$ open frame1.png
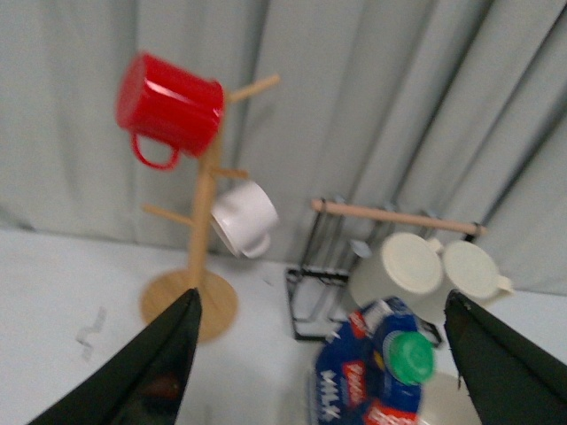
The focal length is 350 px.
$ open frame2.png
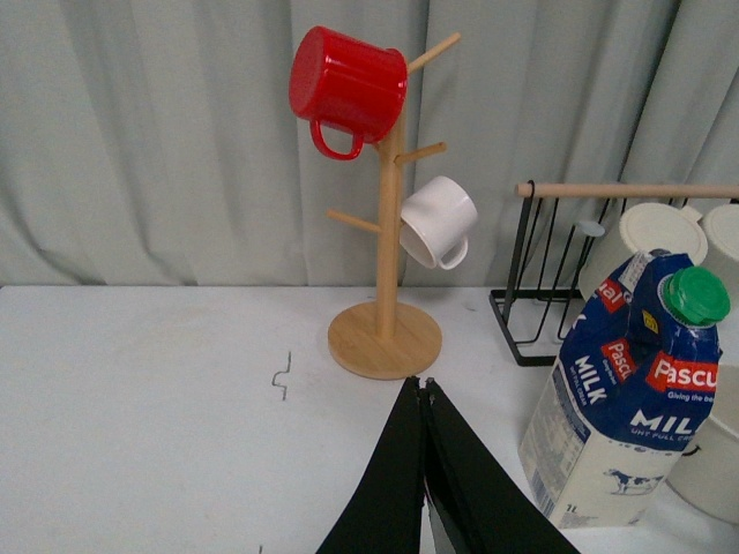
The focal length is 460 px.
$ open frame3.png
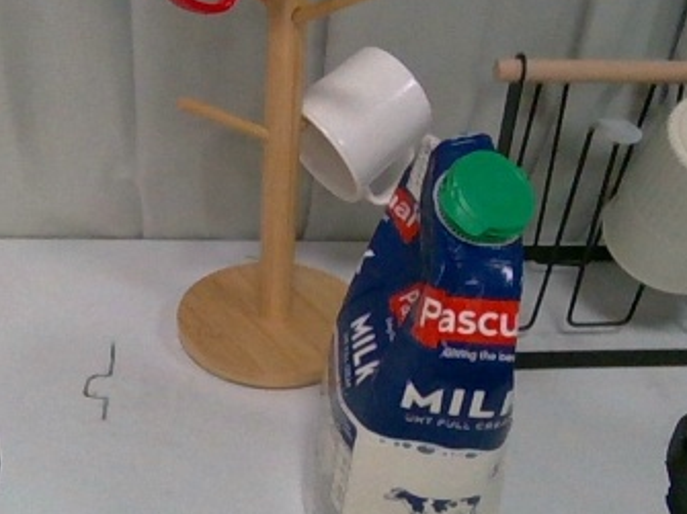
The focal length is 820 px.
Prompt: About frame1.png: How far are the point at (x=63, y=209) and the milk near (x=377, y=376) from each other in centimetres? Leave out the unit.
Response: 45.7

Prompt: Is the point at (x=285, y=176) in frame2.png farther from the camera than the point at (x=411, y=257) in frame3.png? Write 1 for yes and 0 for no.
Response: 1

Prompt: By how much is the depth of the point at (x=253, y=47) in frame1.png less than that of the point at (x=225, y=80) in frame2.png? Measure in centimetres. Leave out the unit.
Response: 6.5

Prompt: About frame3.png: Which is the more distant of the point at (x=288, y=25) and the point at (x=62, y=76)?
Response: point at (x=62, y=76)

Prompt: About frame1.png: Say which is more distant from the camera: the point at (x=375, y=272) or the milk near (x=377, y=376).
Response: point at (x=375, y=272)

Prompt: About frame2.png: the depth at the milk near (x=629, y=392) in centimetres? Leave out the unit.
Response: 25.6

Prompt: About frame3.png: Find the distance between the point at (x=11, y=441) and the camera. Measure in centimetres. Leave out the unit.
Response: 43.6

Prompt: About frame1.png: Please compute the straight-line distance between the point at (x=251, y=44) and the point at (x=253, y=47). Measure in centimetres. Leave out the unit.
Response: 0.4

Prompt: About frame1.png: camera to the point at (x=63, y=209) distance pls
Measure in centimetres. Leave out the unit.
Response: 48.3

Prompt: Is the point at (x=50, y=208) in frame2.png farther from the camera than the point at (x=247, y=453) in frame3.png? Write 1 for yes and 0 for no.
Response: 1

